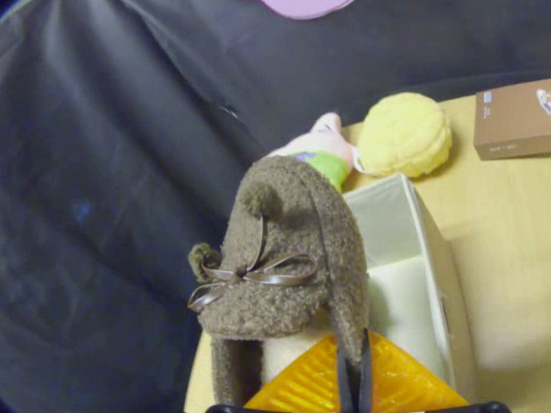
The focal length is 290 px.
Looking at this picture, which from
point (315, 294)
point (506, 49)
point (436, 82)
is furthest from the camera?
point (436, 82)

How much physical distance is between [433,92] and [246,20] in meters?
0.578

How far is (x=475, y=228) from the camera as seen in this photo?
0.323 m

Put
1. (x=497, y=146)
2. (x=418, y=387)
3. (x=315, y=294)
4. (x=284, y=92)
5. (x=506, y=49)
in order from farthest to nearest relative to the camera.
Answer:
(x=284, y=92)
(x=506, y=49)
(x=497, y=146)
(x=315, y=294)
(x=418, y=387)

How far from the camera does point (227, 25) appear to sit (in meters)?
0.702

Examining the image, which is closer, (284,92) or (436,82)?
(436,82)

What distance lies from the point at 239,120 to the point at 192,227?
450 mm

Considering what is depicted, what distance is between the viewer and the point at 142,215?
2.776 ft

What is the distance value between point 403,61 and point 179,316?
1090 mm

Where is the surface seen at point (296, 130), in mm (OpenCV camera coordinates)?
(62, -294, 965)

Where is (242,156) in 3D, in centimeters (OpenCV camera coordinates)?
(-12.6, -20.6, 105.6)

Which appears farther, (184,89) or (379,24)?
(184,89)

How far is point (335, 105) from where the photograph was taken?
82.7 cm

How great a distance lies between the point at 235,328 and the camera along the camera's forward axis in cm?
12.5

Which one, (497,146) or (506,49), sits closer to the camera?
(497,146)

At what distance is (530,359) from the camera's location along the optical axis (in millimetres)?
174

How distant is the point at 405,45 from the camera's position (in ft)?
1.908

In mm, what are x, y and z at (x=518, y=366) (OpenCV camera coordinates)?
(236, 194, 179)

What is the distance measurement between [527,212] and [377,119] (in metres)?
0.290

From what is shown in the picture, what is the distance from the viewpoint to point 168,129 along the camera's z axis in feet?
2.918

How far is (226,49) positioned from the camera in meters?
0.777

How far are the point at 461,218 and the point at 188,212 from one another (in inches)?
32.32

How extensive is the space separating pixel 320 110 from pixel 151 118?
1.784 feet
